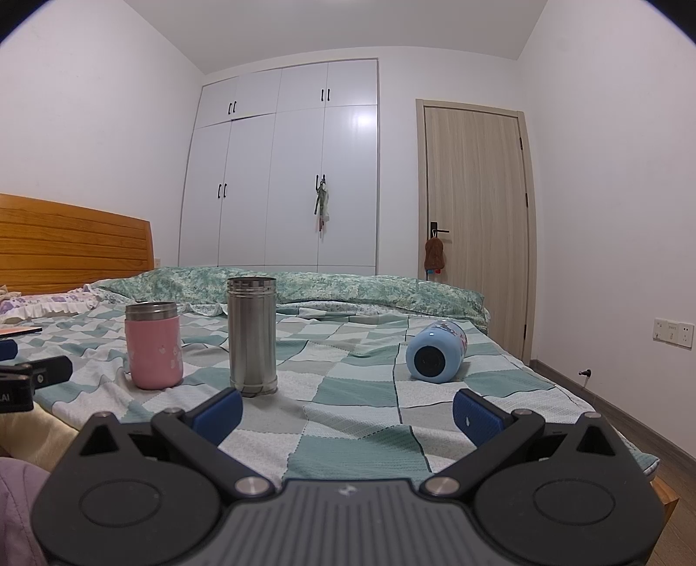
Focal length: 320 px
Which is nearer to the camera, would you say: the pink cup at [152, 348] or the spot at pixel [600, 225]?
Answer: the pink cup at [152, 348]
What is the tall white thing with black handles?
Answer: It is a built-in wardrobe.
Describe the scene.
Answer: A bedroom is seen from behind a black gripper, with a bed covered in checked bedding. Several drink containers rest on the bed, one of them lying on its side. Behind it are a white wardrobe and a closed wooden door.
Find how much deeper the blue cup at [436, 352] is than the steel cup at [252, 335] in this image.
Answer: roughly 6.3 cm
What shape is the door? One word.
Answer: Rectangular
